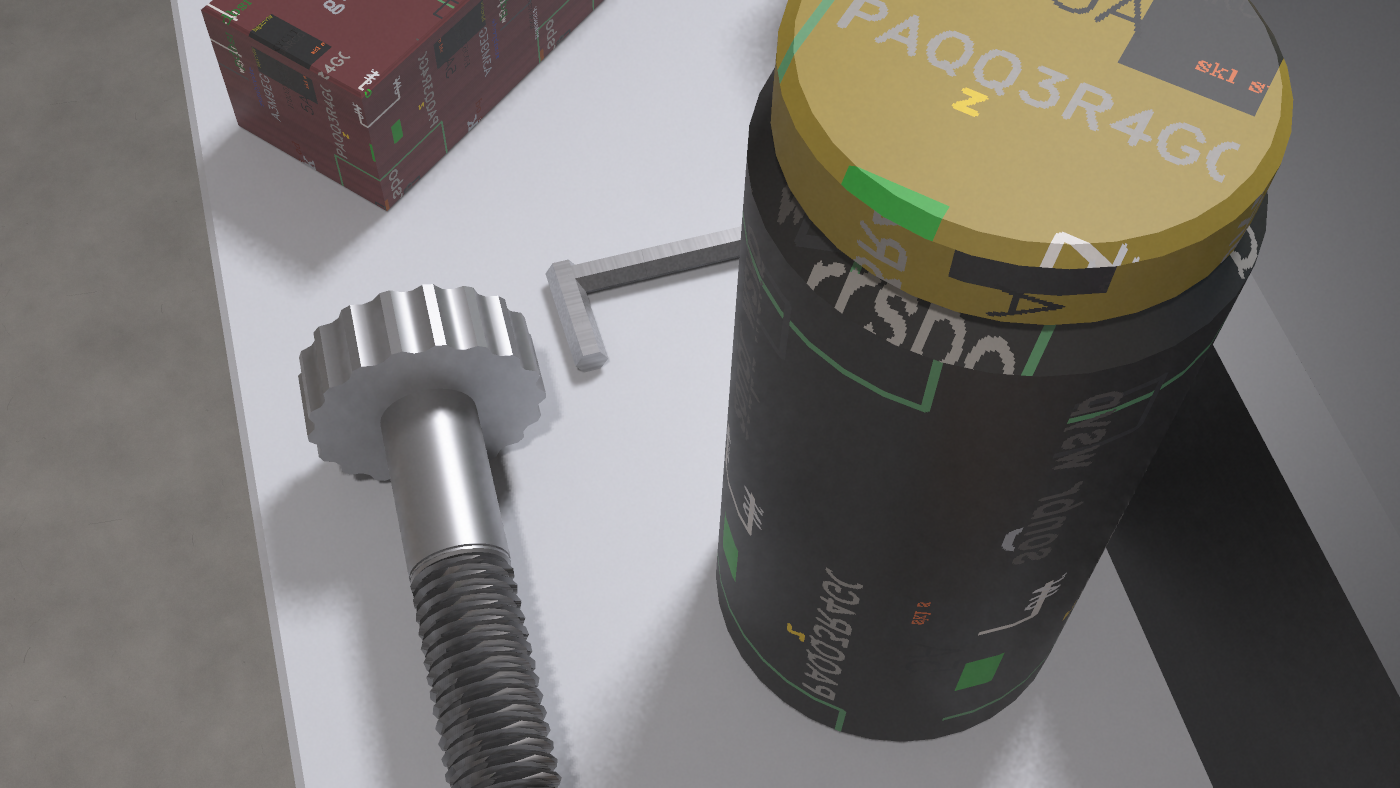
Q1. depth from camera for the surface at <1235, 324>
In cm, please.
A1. 26.7

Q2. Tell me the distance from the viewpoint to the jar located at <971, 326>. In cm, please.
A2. 19.1

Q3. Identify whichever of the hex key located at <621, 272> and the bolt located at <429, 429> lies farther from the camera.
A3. hex key

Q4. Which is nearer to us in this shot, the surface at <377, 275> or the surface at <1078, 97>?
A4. surface at <1078, 97>

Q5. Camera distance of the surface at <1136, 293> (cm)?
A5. 18.5

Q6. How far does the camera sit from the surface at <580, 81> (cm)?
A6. 39.7

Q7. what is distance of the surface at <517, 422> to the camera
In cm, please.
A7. 32.4

